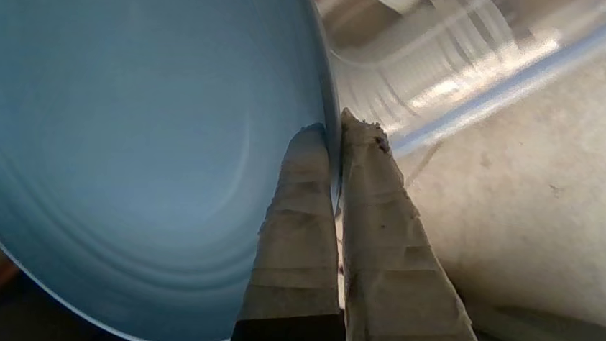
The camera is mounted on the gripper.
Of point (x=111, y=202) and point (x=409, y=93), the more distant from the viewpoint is point (x=409, y=93).
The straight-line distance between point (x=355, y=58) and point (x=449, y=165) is 0.343 meters.
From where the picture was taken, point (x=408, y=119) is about 0.354 meters away.
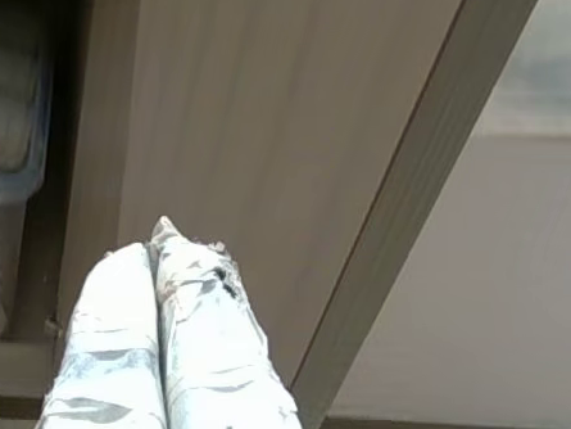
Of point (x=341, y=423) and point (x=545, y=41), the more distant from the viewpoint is point (x=341, y=423).
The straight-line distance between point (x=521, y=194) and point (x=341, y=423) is 0.331 meters.
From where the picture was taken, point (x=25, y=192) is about 0.707 meters away.
